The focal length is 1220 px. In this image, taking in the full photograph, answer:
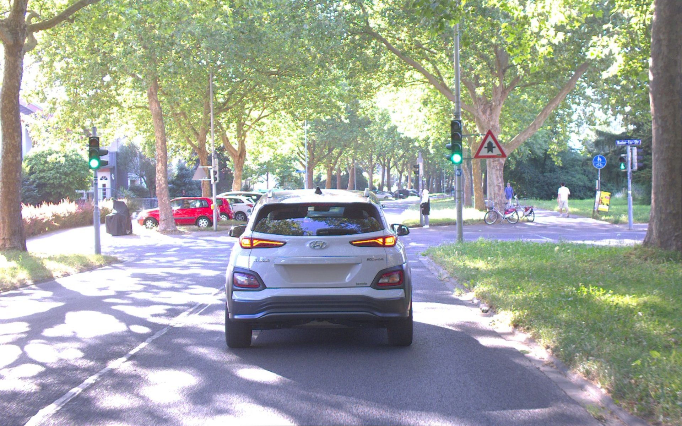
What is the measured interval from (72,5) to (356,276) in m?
29.1

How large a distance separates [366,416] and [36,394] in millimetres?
2806

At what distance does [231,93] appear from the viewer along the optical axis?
66.2 m

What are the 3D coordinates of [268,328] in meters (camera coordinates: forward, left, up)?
(11.05, 0.64, -1.08)

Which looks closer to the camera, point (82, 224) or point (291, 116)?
point (82, 224)

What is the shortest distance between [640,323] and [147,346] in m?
4.97

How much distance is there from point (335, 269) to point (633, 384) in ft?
10.6

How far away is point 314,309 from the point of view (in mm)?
10965

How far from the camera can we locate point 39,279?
75.0 feet

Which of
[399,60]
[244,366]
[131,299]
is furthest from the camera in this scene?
[399,60]

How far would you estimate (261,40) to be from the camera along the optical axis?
52786 mm

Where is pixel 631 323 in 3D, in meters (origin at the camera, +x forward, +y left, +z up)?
(12.11, -2.92, -1.13)

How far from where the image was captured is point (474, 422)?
8.19 meters

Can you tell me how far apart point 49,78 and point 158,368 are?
4438cm

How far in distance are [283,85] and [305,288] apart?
5733 centimetres

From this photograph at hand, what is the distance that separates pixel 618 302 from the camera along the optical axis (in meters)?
13.7

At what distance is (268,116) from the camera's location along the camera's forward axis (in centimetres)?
7264

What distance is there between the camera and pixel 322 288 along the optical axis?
11073mm

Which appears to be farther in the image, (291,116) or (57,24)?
(291,116)

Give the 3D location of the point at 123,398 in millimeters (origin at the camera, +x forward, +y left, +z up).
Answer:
(9192, 1624, -1422)

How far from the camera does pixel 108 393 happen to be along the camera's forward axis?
951 centimetres

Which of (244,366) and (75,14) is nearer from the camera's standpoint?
(244,366)

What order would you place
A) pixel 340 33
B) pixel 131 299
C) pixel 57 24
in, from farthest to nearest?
pixel 340 33 → pixel 57 24 → pixel 131 299
